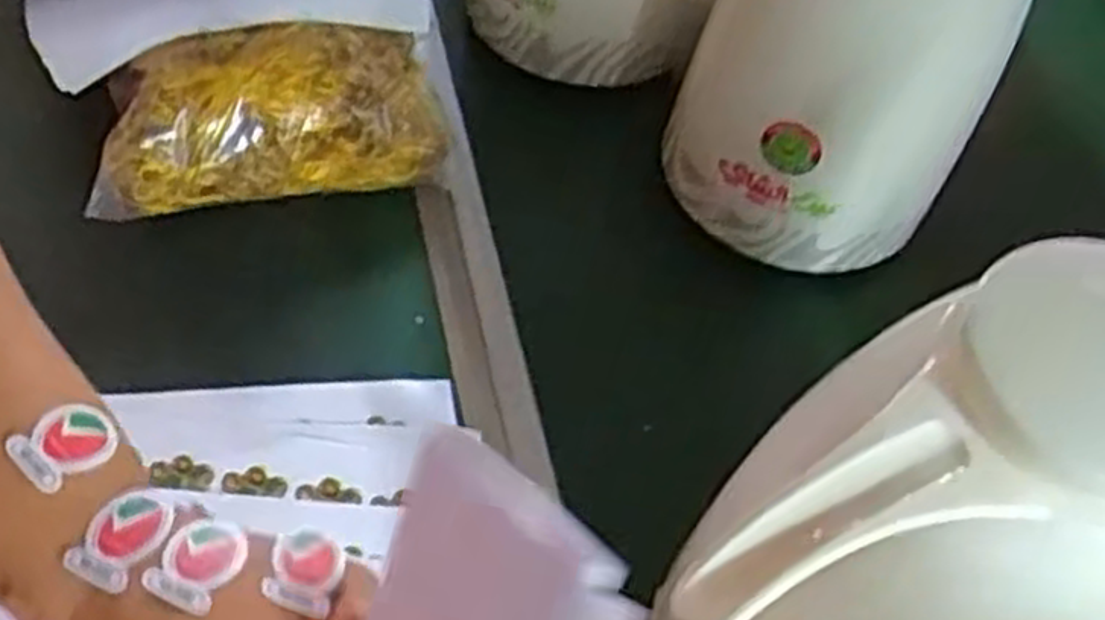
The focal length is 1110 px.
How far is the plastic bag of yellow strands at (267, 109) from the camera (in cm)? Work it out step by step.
Endpoints: (96, 171), (448, 130)
Actual size ≈ 20.1 cm
Size in pixels = √((448 − 96)² + (171 − 130)²) = 354 px
Depth = focal length × actual size / size in pixels = 1110 × 20.1 / 354 = 63.0 cm
